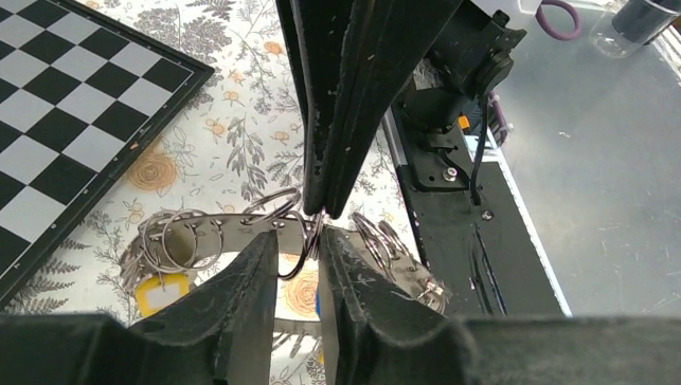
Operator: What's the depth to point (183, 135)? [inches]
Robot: about 16.4in
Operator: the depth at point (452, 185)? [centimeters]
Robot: about 46.6cm
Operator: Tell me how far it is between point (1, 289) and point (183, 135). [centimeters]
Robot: about 19.4cm
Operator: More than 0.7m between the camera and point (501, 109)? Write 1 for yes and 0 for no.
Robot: 0
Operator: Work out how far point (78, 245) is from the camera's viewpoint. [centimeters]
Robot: about 33.6cm
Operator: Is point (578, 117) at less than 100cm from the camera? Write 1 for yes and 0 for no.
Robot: 1
